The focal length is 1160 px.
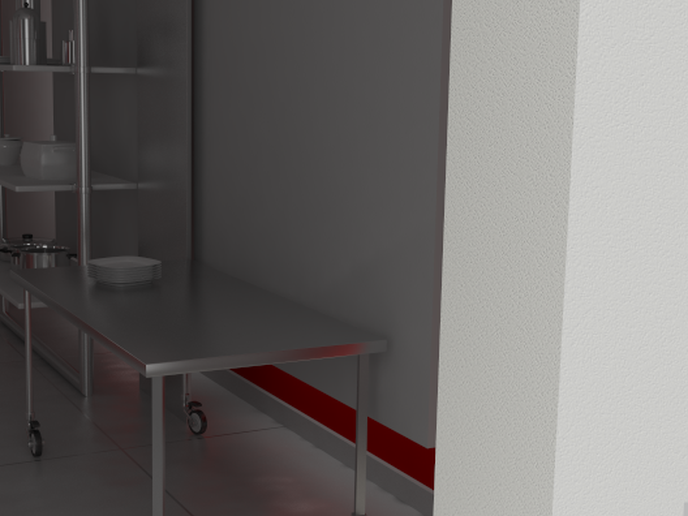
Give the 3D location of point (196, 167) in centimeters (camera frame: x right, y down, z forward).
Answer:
(-60, -36, 466)

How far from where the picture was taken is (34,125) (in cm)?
692

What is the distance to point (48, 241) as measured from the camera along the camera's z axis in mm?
6151

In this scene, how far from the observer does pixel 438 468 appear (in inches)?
73.4

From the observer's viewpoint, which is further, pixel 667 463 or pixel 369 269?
pixel 369 269

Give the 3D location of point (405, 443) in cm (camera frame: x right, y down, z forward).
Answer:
(21, 63, 391)

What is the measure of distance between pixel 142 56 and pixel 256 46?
40.5 inches

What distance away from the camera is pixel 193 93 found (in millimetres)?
5055

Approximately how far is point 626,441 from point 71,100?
5.07 metres

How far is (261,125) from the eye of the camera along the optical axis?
161 inches

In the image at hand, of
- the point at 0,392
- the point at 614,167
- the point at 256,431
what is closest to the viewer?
the point at 614,167

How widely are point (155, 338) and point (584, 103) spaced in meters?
1.96

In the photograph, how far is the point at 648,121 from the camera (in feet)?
5.20

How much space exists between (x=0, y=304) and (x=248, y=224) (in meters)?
2.81

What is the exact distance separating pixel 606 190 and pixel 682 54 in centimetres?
22

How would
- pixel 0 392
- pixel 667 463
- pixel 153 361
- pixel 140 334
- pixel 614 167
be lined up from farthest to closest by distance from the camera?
pixel 0 392 > pixel 140 334 > pixel 153 361 > pixel 667 463 > pixel 614 167

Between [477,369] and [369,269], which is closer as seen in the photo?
[477,369]

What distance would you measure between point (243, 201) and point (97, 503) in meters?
1.20

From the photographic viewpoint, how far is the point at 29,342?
429 centimetres

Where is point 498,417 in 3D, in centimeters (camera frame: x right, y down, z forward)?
(23, 24, 171)

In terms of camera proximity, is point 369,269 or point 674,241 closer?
point 674,241

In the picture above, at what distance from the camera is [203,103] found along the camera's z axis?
455 centimetres

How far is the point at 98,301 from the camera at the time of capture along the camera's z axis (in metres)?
3.74
